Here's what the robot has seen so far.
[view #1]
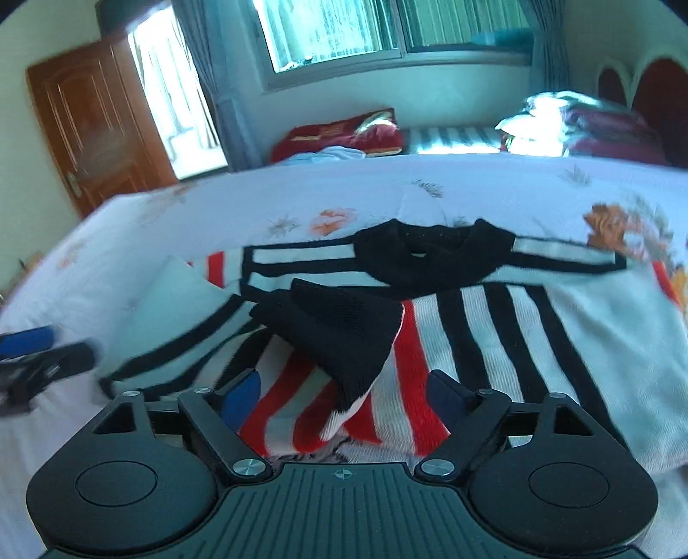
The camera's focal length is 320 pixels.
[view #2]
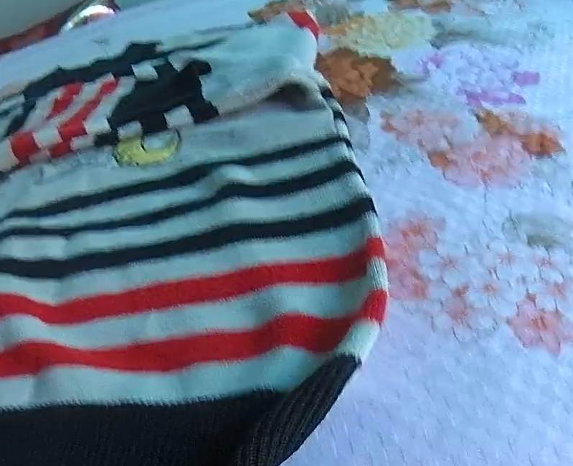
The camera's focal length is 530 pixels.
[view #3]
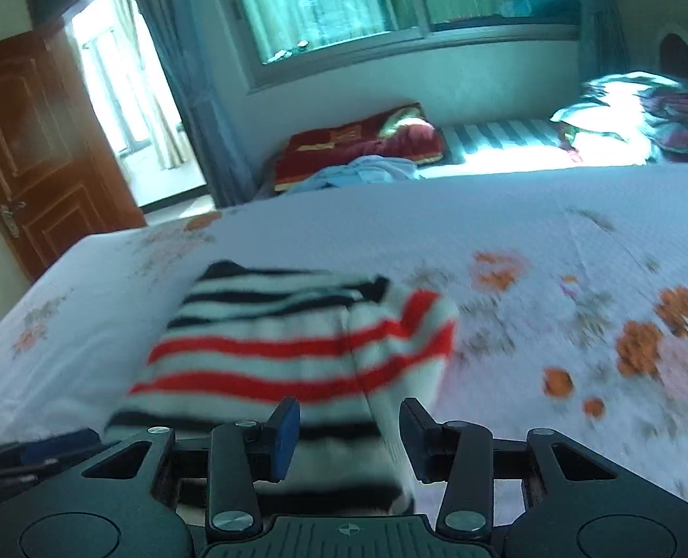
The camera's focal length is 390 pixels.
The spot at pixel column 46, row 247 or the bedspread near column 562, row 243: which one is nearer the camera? bedspread near column 562, row 243
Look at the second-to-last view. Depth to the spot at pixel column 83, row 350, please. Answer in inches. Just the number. 8.8
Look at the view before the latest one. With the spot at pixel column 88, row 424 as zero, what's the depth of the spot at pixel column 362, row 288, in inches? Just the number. 1.4
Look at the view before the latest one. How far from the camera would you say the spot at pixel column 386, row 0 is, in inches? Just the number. 22.5
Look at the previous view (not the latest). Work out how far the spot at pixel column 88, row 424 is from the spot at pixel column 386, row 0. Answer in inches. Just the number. 21.7
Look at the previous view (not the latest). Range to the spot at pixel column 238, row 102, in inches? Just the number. 14.7
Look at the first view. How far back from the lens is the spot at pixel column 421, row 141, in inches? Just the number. 54.8
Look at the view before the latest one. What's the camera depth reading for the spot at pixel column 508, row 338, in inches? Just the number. 7.8
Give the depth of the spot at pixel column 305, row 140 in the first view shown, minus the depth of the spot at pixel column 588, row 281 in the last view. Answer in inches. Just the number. 45.5
